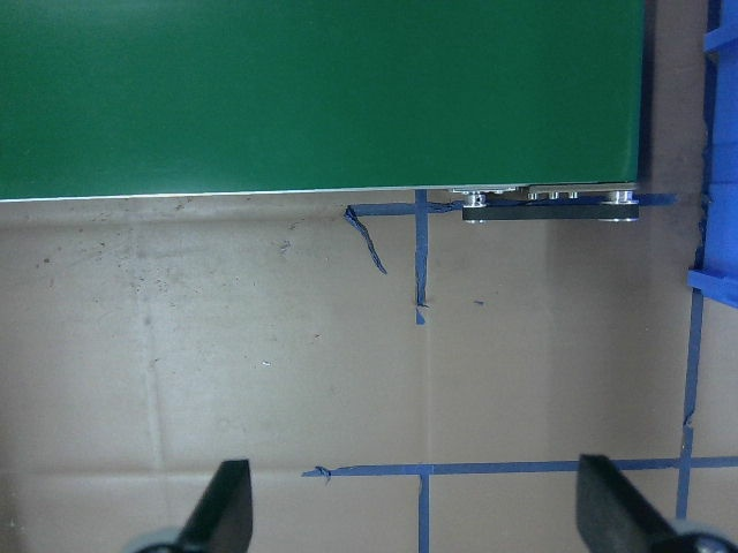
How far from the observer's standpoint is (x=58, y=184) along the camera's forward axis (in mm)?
388

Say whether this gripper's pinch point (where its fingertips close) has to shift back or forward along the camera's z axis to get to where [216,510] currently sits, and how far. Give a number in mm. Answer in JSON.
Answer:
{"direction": "back", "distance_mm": 42}

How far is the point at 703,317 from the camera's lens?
1.525ft

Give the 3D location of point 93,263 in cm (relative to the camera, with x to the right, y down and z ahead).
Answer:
(-24.3, -1.2, 46.9)

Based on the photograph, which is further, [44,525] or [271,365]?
[44,525]

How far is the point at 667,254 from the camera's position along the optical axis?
45.7 centimetres

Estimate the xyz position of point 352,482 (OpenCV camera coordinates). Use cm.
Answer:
(-1.8, 19.1, 49.8)

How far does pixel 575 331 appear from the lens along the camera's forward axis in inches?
18.49

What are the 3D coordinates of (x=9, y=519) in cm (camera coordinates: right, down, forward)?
(-34.9, 23.4, 51.2)

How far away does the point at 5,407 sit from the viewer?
493 mm

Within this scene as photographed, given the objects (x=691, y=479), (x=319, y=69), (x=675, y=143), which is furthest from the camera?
(x=691, y=479)

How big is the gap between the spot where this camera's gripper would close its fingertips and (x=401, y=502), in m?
0.373

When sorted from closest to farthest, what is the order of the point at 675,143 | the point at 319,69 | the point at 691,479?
the point at 319,69
the point at 675,143
the point at 691,479

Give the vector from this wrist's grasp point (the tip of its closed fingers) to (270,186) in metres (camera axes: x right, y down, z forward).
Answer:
(-0.084, -0.123, 0.224)

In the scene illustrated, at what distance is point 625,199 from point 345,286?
0.754ft

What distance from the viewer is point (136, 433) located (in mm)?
495

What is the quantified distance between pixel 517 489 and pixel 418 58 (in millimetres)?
383

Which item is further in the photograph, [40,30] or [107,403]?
[107,403]

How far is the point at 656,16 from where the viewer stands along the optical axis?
1.398 feet

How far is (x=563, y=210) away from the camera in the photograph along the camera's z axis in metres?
0.389

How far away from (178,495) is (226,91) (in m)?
0.369

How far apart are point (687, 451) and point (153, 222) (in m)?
0.518

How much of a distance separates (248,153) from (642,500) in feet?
1.086

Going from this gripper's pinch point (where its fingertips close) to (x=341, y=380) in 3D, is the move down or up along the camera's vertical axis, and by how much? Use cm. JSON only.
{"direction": "down", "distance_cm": 3.6}

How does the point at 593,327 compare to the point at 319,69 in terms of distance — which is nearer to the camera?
the point at 319,69

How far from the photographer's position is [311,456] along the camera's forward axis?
49.4 cm

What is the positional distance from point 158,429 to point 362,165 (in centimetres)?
31.1
